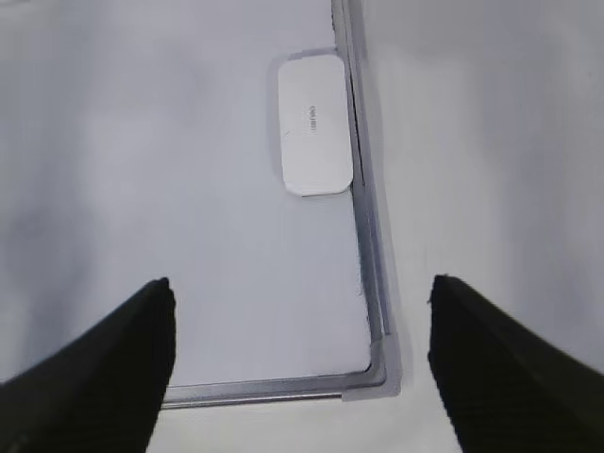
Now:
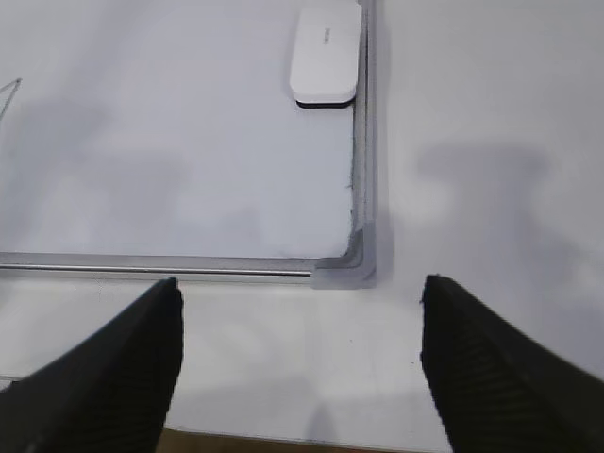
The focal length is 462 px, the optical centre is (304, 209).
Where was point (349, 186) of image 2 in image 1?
[361, 293]
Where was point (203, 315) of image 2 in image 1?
[253, 437]
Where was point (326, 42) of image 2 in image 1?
[313, 129]
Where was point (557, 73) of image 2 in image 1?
[553, 119]
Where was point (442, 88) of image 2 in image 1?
[437, 152]
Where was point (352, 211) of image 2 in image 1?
[368, 319]
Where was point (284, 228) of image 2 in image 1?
[308, 342]
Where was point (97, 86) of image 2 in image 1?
[83, 189]
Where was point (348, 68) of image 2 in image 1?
[342, 158]
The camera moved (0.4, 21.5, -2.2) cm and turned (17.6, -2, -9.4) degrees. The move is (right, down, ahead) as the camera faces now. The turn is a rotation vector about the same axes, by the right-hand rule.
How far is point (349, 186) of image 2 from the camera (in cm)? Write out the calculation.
In image 1: (361, 293)
Lens distortion: small
Without the rotation = (361, 293) rotated by (-17.6, 2, 9.4) degrees = (356, 465)
Parallax in y = 465 - 186 = 279 px
Pixels from centre = 465 - 209 = 256 px
Depth = (focal length · move down - pixels from centre · move ahead) / parallax = (462 · 21.5 - 256 · (-2.2)) / 279 = (9933 - (-563.2)) / 279 = 10496.2 / 279 = 37.6 cm
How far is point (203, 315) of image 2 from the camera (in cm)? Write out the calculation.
In image 1: (253, 437)
Lens distortion: small
Without the rotation = (253, 437) rotated by (-17.6, 2, 9.4) degrees = (201, 636)
Parallax in y = 636 - 315 = 321 px
Pixels from centre = 636 - 209 = 427 px
Depth = (focal length · move down - pixels from centre · move ahead) / parallax = (462 · 21.5 - 427 · (-2.2)) / 321 = (9933 - (-939.4)) / 321 = 10872.4 / 321 = 33.9 cm
